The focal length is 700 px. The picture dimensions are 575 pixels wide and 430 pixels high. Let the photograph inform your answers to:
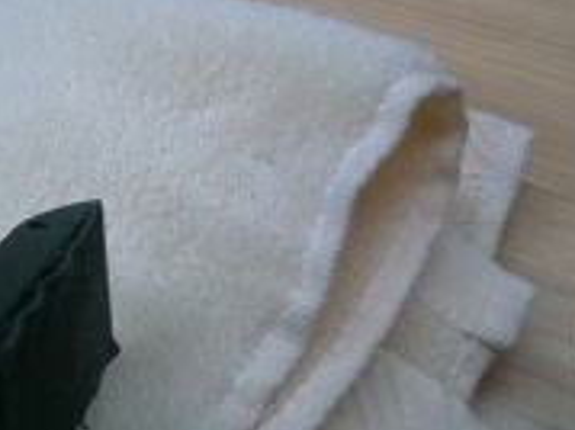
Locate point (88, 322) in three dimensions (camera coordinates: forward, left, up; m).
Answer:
(0.082, 0.023, -0.013)

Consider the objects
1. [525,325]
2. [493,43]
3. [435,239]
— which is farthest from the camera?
[493,43]

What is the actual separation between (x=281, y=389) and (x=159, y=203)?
0.037 m

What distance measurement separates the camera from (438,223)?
0.378ft

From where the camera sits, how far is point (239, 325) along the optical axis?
0.339 ft

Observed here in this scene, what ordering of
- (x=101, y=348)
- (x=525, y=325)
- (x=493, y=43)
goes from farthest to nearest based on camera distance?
(x=493, y=43) > (x=525, y=325) > (x=101, y=348)

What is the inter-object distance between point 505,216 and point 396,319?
35 mm

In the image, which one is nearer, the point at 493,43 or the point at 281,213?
the point at 281,213

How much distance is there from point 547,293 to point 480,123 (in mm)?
36

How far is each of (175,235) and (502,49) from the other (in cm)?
10.2

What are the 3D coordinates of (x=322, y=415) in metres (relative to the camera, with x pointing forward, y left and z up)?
(0.099, -0.005, -0.028)

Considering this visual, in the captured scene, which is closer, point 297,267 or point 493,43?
point 297,267

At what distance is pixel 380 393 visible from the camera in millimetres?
110

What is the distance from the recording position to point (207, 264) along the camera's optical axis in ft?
0.357

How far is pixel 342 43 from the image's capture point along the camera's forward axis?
114 millimetres

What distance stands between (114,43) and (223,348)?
0.209ft

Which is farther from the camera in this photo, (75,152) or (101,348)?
(75,152)

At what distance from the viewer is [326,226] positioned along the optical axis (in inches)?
4.05

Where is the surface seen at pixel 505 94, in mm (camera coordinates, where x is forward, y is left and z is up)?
(164, -51, 28)

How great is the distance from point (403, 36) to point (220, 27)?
0.069 metres

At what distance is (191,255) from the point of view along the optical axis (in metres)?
0.110

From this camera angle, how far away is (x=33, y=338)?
0.224ft

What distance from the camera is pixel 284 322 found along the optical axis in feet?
0.337
